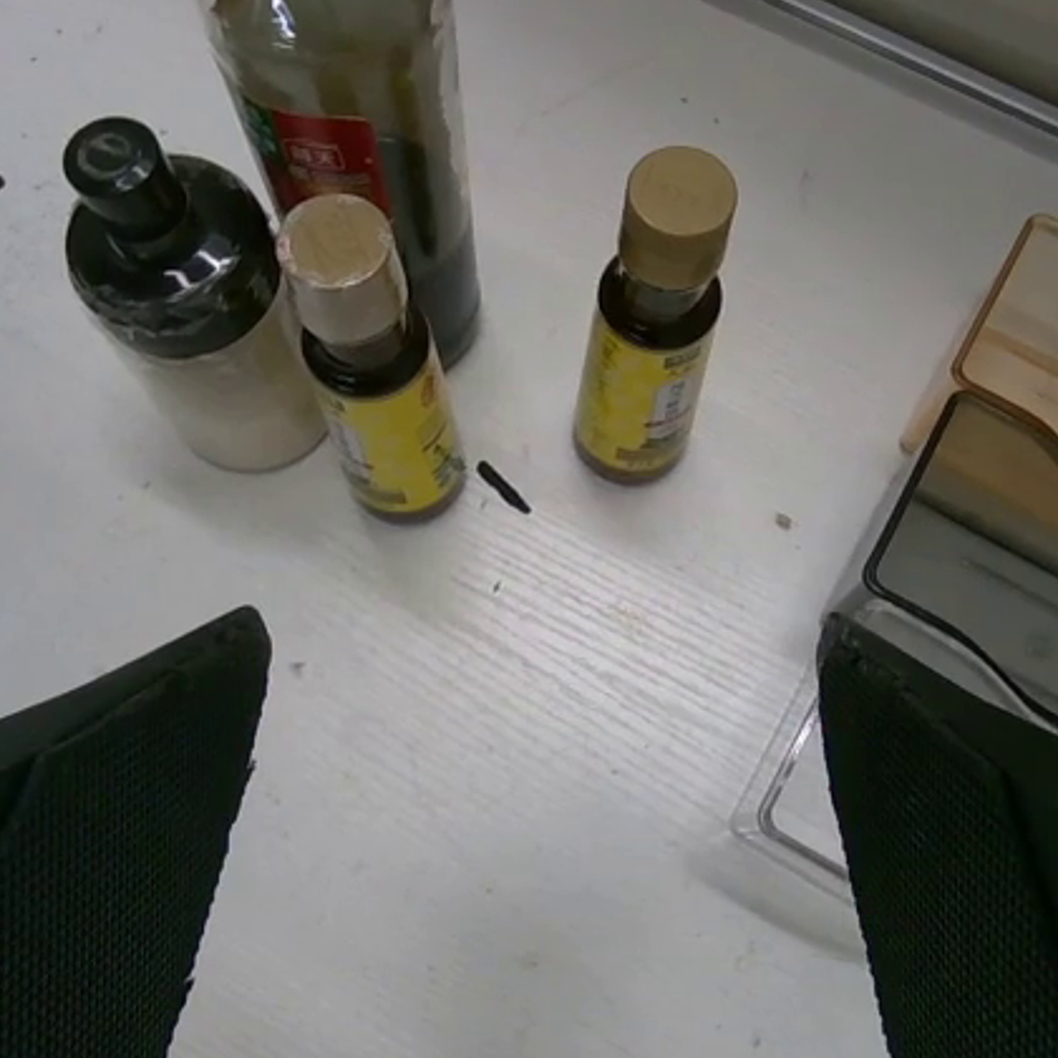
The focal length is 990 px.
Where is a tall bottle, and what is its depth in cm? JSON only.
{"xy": [323, 1], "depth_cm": 23.4}
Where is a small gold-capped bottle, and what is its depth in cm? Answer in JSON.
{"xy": [661, 295], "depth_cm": 27.1}
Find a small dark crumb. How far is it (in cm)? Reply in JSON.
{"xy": [505, 487], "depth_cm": 37.9}
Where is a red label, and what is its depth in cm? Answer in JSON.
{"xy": [313, 157], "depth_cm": 26.3}
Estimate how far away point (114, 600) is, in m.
0.358
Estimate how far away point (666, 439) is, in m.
0.347
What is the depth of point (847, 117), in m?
0.443
